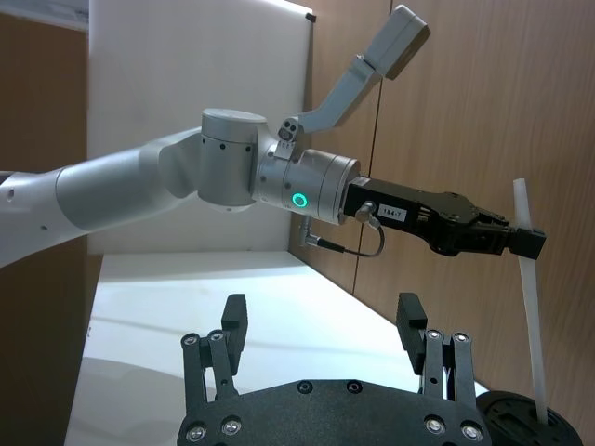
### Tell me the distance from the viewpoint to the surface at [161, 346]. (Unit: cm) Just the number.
54.1

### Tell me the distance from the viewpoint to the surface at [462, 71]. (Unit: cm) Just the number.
55.1

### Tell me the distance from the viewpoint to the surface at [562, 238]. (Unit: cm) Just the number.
41.8

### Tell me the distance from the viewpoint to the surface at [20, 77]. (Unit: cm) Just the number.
75.7

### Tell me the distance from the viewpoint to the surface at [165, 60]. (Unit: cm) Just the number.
89.0

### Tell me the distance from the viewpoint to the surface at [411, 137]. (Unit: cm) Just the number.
65.0

